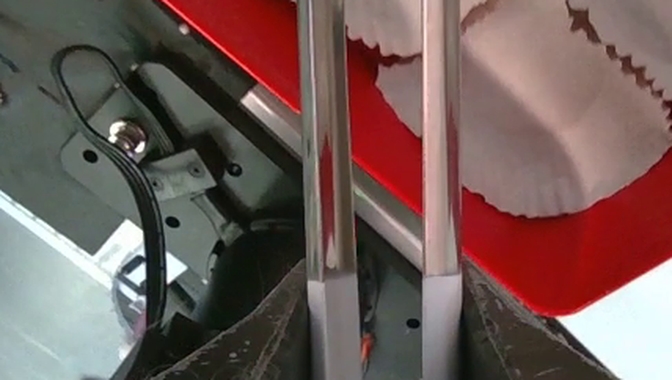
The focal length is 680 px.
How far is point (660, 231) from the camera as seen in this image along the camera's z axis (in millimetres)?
192

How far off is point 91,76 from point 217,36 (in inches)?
3.91

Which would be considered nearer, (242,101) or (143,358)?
(143,358)

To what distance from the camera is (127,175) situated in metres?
0.275

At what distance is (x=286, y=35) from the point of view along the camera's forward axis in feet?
0.646

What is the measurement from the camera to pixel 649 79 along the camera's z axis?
0.642 feet

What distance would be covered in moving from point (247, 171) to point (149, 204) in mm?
46

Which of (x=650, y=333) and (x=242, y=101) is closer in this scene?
(x=242, y=101)

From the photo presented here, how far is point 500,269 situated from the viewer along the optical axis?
0.683ft

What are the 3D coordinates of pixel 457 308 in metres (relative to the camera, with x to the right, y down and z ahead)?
(0.020, 0.019, 0.107)

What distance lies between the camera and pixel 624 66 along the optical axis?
0.194 m

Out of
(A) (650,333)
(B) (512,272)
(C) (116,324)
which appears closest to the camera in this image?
(B) (512,272)

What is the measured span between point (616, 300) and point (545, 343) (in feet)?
0.679

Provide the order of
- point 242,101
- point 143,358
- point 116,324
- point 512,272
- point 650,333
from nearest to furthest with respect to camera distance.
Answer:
point 143,358 < point 512,272 < point 242,101 < point 650,333 < point 116,324

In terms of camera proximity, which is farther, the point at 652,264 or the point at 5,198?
the point at 5,198

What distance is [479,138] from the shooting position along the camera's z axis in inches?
9.05

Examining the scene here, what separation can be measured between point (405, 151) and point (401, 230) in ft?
0.221

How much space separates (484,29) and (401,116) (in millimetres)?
39

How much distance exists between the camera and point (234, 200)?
0.896 ft

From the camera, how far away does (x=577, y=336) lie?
0.958 ft

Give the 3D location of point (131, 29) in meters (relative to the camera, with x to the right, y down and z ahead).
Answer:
(-0.071, -0.057, 0.243)

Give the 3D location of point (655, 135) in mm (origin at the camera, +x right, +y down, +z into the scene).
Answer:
(104, -18, 212)

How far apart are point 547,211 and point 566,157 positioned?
20mm
